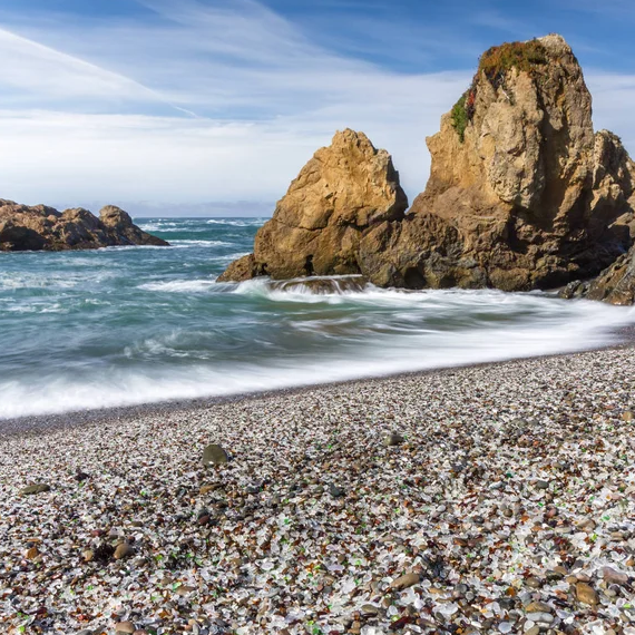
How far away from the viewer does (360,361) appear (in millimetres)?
13890

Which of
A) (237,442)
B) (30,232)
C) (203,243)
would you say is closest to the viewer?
(237,442)

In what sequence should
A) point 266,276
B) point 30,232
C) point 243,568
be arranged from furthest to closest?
point 30,232 > point 266,276 > point 243,568

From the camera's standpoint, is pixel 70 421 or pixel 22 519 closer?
pixel 22 519

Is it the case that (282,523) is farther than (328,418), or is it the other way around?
(328,418)

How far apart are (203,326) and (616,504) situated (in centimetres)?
1504

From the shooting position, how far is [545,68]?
2194 centimetres

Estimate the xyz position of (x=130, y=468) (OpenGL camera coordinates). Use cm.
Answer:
(-211, -170, -656)

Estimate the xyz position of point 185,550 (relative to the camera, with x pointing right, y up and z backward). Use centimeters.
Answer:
(-109, -193, -480)

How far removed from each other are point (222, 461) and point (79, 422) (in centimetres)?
441

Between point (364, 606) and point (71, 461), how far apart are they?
451 centimetres

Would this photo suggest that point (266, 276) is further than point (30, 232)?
No

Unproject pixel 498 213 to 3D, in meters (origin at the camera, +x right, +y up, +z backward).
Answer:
(7.07, 4.07, -22.53)

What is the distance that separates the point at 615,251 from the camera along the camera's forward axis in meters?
26.1

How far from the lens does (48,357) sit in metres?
14.6

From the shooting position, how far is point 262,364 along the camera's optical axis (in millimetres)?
13712

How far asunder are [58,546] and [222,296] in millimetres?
19865

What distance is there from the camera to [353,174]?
23.6 m

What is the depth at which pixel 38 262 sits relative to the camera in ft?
135

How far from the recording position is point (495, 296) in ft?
73.6

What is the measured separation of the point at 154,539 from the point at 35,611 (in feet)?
3.44

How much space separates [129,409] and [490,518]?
7.48 meters

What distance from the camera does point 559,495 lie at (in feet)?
16.7
